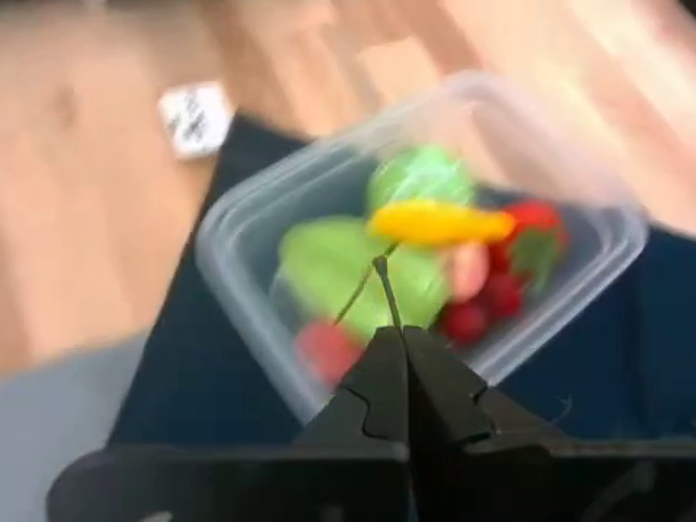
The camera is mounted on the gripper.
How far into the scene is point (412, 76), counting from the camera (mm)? around 307 millimetres
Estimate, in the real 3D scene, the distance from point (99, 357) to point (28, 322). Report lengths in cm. around 3.9 centimetres
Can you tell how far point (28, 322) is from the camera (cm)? around 21.5 centimetres
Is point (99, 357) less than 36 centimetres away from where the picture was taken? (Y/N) Y
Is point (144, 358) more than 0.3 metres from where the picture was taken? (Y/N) N
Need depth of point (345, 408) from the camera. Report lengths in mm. around 67 millimetres
